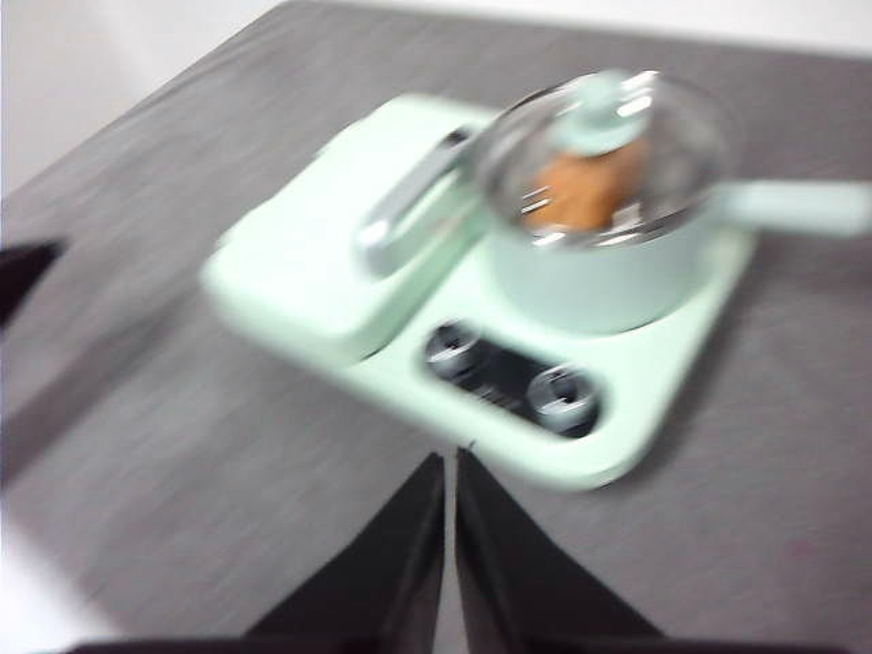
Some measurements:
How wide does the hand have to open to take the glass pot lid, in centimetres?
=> Just about 10.6 centimeters.
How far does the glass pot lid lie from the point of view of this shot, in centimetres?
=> Estimated at 38.7 centimeters.
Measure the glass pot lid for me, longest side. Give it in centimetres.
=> Best guess, 15.7 centimeters.
